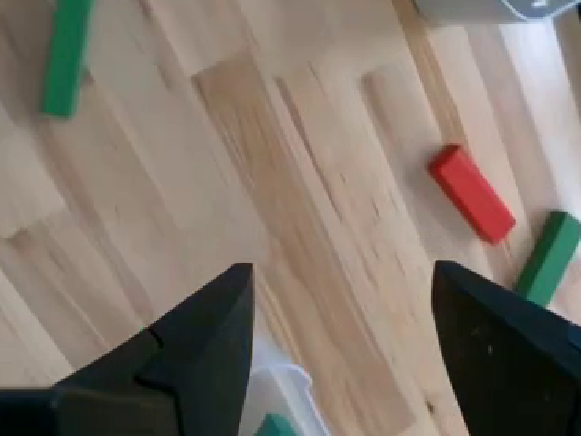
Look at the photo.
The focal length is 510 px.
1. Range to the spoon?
There isn't a spoon in this view.
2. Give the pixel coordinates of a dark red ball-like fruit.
No dark red ball-like fruit in view, so I can't say.
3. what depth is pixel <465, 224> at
379 mm
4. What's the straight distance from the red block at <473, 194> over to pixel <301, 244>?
125 mm
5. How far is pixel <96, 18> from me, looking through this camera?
263 mm
